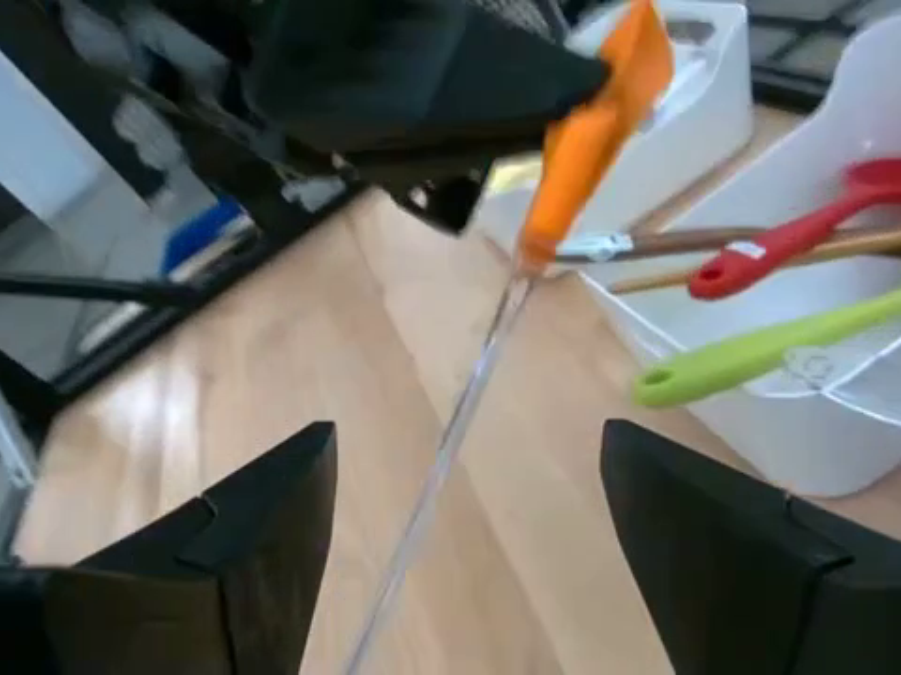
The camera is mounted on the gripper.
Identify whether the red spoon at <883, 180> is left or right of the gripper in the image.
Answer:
right
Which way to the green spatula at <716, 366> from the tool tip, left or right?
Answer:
right
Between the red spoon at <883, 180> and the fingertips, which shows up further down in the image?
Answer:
the fingertips
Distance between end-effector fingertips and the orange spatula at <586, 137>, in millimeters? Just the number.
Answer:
68
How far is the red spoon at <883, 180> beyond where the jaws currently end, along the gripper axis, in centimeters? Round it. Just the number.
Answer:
20
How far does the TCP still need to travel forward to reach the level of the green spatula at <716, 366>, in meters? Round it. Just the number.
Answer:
0.08
